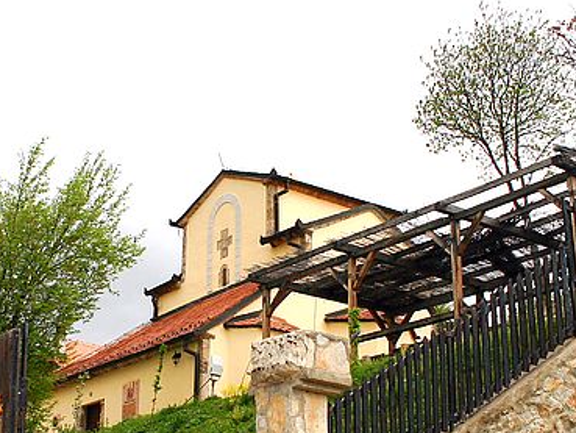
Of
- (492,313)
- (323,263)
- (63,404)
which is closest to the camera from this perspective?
(492,313)

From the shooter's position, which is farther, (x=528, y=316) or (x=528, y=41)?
(x=528, y=41)

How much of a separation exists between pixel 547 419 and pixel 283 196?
55.3 feet

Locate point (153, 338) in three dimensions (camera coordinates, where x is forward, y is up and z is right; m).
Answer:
(24.10, -3.33, -3.67)

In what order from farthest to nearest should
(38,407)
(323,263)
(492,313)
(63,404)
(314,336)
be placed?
(63,404) > (38,407) > (323,263) > (492,313) > (314,336)

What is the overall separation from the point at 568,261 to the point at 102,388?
1666 cm

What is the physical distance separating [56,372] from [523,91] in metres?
15.6

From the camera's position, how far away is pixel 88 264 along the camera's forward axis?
870 inches

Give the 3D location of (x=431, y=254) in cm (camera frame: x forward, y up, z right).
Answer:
(1705, -73, 261)

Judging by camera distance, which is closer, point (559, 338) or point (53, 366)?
point (559, 338)

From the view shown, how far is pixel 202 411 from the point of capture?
16533mm

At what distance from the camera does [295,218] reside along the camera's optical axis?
2601 cm

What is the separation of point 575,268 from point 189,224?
19.6 meters

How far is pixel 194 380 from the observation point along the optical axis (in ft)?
70.0

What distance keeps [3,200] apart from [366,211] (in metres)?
10.3

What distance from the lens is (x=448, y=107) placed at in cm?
2733

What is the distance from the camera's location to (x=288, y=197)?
2620 centimetres

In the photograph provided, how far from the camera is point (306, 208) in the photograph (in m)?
26.4

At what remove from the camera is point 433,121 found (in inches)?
1082

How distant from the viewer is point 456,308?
15.1 metres

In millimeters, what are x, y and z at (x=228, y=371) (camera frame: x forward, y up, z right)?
(21348, -3731, -1427)

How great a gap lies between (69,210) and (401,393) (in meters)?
15.3

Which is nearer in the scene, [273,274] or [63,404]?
[273,274]
